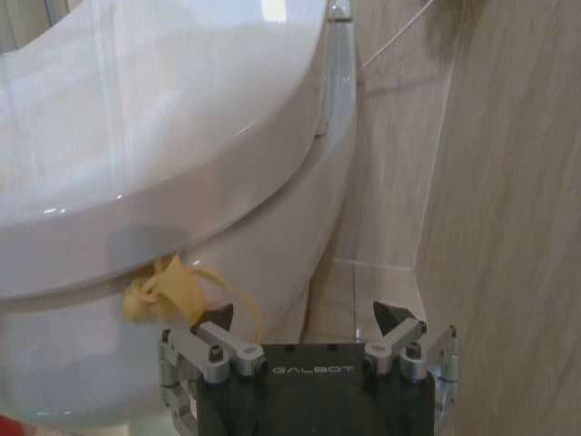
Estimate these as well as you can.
Q: the depth at the point at (x=441, y=117)? Round it. Don't use digits.
A: sixty-seven centimetres
Q: So which is further, the point at (x=491, y=188) or the point at (x=571, y=281)?
A: the point at (x=491, y=188)
Q: The point at (x=379, y=172) is how far from the camera? Round it. Don't use digits.
A: seventy-three centimetres
